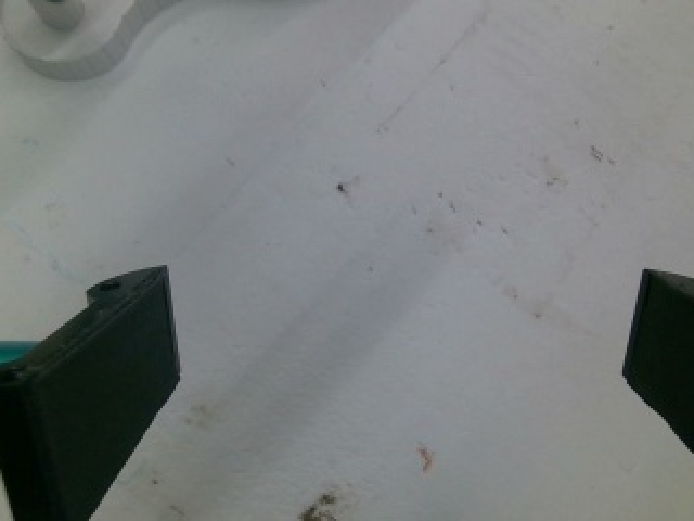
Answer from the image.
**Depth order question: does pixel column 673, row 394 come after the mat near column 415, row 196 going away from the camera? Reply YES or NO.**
NO.

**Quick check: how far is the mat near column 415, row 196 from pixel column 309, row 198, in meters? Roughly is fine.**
0.06 m.

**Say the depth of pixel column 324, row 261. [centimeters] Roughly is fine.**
24 cm.

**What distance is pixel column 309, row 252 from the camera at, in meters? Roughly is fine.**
0.24 m.

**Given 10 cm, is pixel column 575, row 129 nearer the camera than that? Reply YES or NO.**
NO.

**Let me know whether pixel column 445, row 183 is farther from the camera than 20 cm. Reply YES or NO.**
YES.

